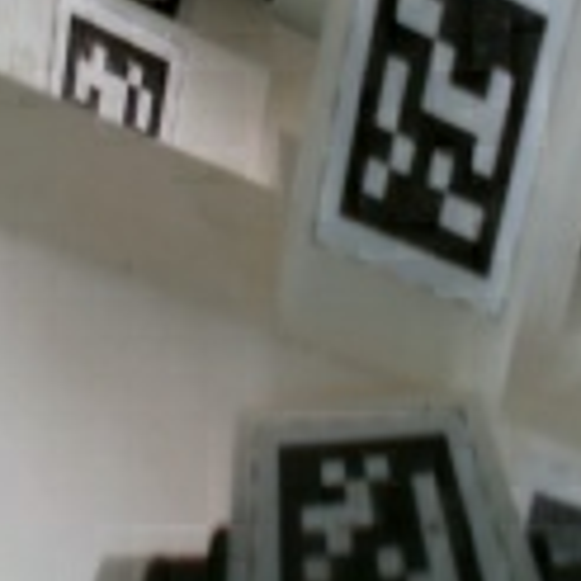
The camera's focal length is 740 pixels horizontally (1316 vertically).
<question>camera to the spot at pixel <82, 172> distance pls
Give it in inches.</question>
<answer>4.0 in.</answer>
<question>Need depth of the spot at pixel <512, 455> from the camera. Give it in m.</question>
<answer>Its depth is about 0.092 m.</answer>
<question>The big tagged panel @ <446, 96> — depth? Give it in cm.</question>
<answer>Close to 8.9 cm.</answer>
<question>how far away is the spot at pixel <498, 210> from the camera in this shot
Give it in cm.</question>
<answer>The camera is 9.3 cm from the spot at pixel <498, 210>.</answer>
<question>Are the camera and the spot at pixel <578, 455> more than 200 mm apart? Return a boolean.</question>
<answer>false</answer>
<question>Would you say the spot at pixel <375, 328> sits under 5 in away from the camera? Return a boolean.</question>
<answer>true</answer>
